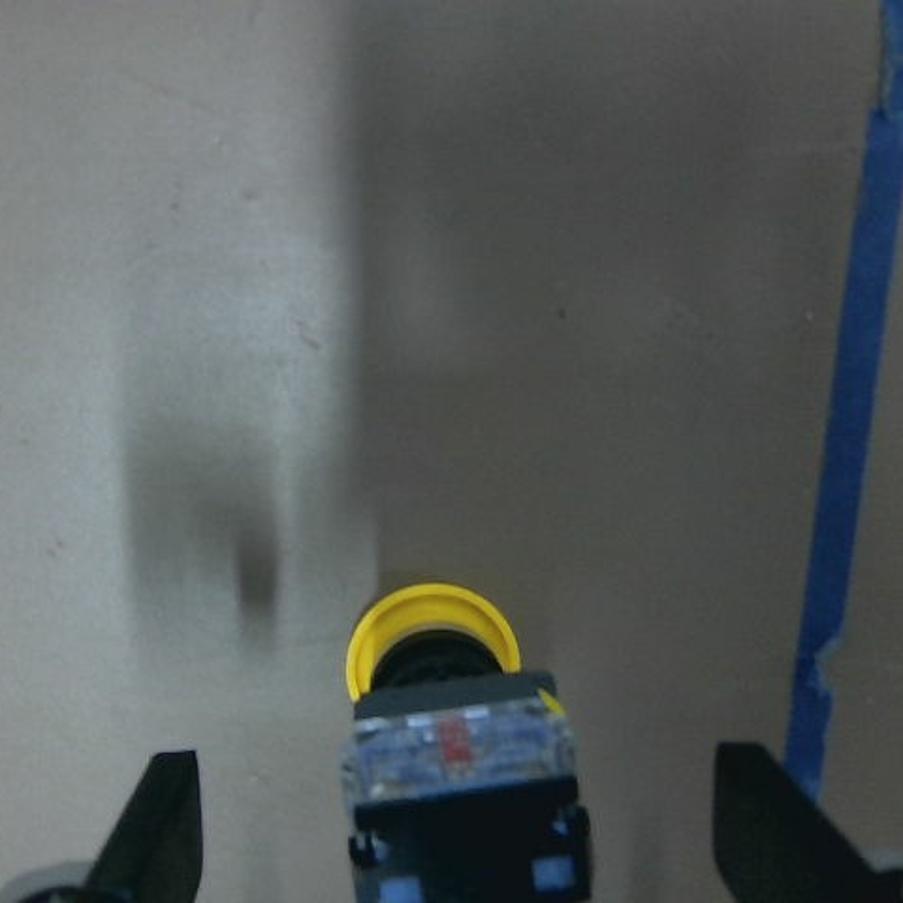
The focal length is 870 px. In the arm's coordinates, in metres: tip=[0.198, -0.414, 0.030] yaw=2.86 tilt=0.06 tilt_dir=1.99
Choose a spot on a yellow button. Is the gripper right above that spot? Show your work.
Yellow button: at (446, 723)
Where the gripper would land: (451, 767)
Error right in the image ~ -0.003 m
Error up in the image ~ 0.020 m
Image right, in the arm's axes = (cos(yaw), sin(yaw)) = (cos(2.86), sin(2.86)) = (-0.961, 0.278)
Image up, in the arm's axes = (-sin(yaw), cos(yaw)) = (-0.278, -0.961)
Move = error right * image right + error up * image up = -0.003 * (-0.961, 0.278) + 0.020 * (-0.278, -0.961) = (-0.003, -0.020) m
Goal = tip + move = (0.198, -0.414) + (-0.003, -0.020) = (0.195, -0.434) m
Distance to move = sqrt((-0.003)**2 + (-0.020)**2) = 0.02022 m
Lined up (within 0.02 m)? 0.02022 >= 0.02, so no
